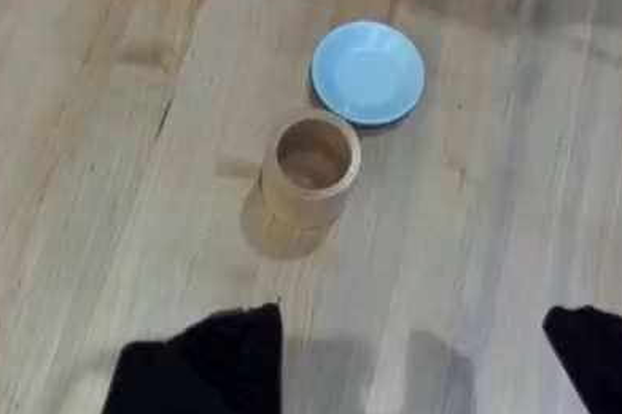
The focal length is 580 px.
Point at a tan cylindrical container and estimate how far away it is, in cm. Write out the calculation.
Location: (314, 153)
Opposite edges: (288, 221), (330, 115)
Span in the image = sqrt((330 - 288)**2 + (221 - 115)**2) = 114 px
Physical span ~ 7.0 cm
Depth = focal length * physical span / span in the image = 580 * 7.0 / 114 = 35.6 cm
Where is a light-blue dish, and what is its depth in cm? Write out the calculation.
Location: (368, 61)
Opposite edges: (312, 73), (423, 73)
Span in the image = 423 - 312 = 111 px
Physical span ~ 7.8 cm
Depth = focal length * physical span / span in the image = 580 * 7.8 / 111 = 40.8 cm
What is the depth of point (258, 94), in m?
0.407
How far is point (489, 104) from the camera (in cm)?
41.7
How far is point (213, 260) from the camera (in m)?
0.380
